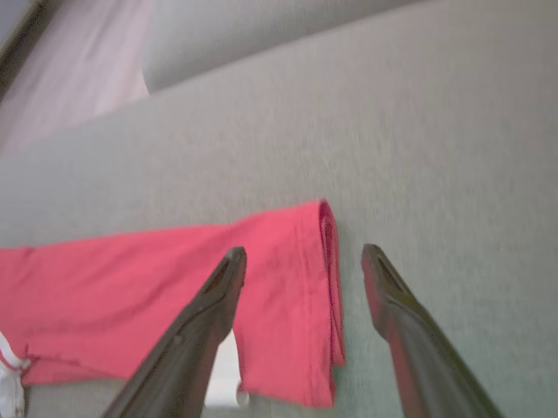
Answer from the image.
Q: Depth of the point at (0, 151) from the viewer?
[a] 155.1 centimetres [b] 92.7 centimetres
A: a
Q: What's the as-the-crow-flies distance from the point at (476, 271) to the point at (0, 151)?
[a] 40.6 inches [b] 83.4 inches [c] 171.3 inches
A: b
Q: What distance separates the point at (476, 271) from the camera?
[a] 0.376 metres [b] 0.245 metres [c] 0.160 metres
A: c
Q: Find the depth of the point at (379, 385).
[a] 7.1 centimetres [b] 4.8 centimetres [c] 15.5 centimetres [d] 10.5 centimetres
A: c
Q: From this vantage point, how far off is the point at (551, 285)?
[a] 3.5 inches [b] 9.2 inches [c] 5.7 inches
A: c
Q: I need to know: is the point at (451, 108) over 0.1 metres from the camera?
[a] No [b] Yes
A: b
